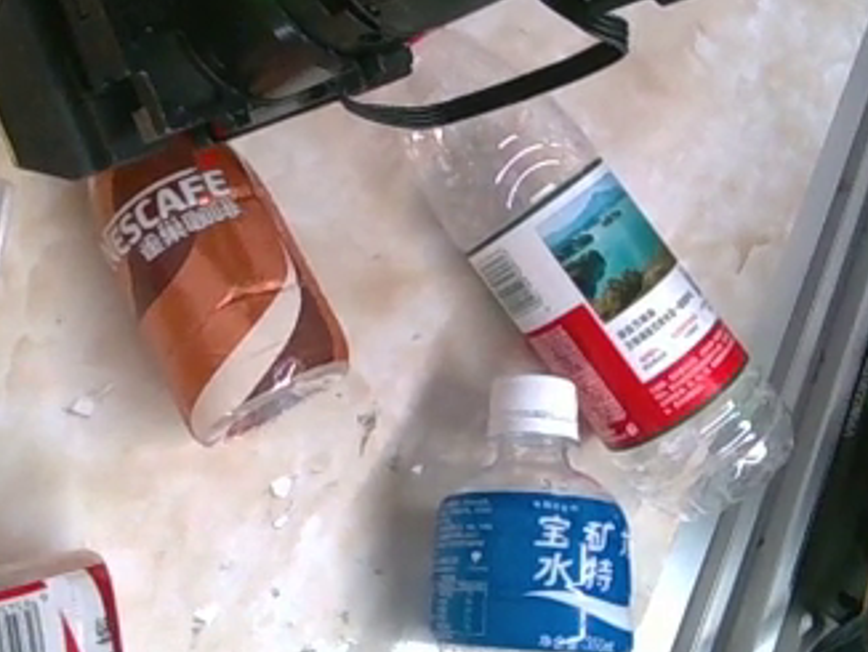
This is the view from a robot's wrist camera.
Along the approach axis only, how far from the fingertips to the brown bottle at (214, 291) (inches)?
7.8 in
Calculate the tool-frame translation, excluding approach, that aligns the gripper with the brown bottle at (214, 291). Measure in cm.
4.0 cm left, then 9.6 cm down
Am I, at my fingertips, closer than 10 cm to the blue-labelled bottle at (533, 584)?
no
